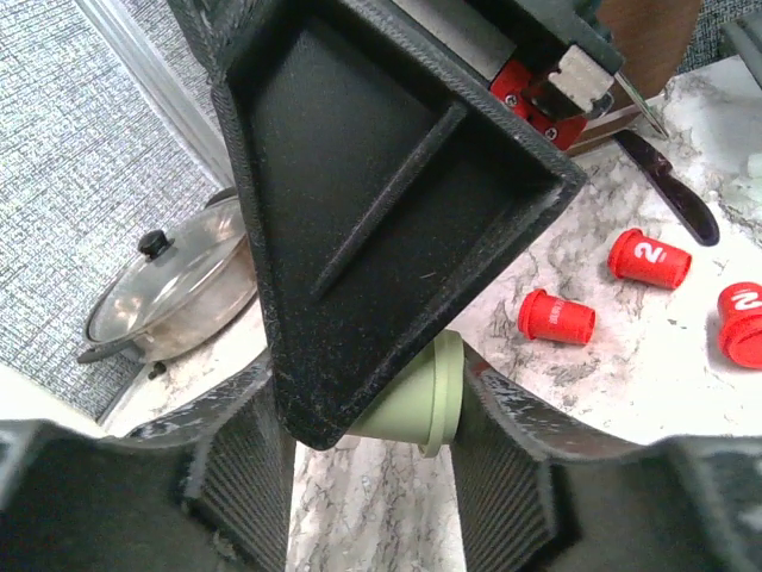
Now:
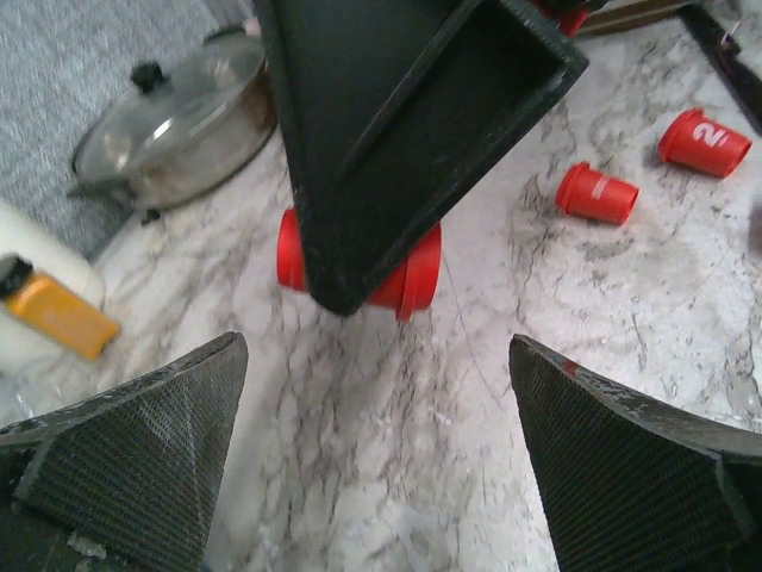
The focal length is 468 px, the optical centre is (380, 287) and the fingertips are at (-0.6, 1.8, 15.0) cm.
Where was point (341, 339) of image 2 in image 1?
[327, 488]
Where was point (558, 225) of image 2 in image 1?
[527, 351]
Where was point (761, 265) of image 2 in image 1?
[723, 376]
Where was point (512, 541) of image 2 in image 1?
out of view
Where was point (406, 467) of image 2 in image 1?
out of view
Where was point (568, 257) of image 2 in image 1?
[539, 383]
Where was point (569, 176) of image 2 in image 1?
[526, 304]
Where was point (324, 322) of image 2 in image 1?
[312, 470]
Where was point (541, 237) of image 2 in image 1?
[512, 364]
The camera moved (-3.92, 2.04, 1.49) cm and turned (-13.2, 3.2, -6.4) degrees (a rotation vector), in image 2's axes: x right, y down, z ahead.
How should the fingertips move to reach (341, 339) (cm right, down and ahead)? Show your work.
Same point in image 1: (327, 488)
Lens distortion: small
With the camera's turn undone = (327, 488) rotated by (13.2, -3.2, 6.4) degrees = (290, 363)
Shift in x = 290 − 341 = -51 px
Pixels from centre = 290 − 380 = -90 px
Depth = (focal length × move right − pixels from centre × move ahead) ÷ shift = (468 × (-3.92) − (-90) × 1.49) ÷ (-51) = (-1834.56 − (-134.1)) ÷ (-51) = -1700.46 ÷ (-51) = 33.3 cm
Right of the camera = (x − centre x) × depth ÷ focal length = (341 − 380) × 33.3 ÷ 468 = -2.8 cm
Down from the camera = (y − centre y) × depth ÷ focal length = (339 − 287) × 33.3 ÷ 468 = 3.7 cm
From the fingertips = (right, down, depth) − fingertips = (-2.8, 3.7, 33.3) − (-0.6, 1.8, 15.0) = (-2.2, 1.9, 18.3) cm
Between the fingers? no
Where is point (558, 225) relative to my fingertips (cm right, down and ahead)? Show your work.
Same point in image 1: (527, 351)
Lens distortion: small
With the camera's turn undone = (527, 351) rotated by (13.2, -3.2, 6.4) degrees = (496, 257)
Shift in x = 496 − 558 = -62 px
Pixels from centre = 496 − 380 = 116 px
Depth = (focal length × move right − pixels from centre × move ahead) ÷ shift = (468 × (-3.92) − 116 × 1.49) ÷ (-62) = (-1834.56 − 172.84) ÷ (-62) = -2007.4 ÷ (-62) = 32.4 cm
Right of the camera = (x − centre x) × depth ÷ focal length = (558 − 380) × 32.4 ÷ 468 = 12.3 cm
Down from the camera = (y − centre y) × depth ÷ focal length = (225 − 287) × 32.4 ÷ 468 = -4.3 cm
From the fingertips = (right, down, depth) − fingertips = (12.3, -4.3, 32.4) − (-0.6, 1.8, 15.0) = (12.9, -6.1, 17.4) cm
Between the fingers? no
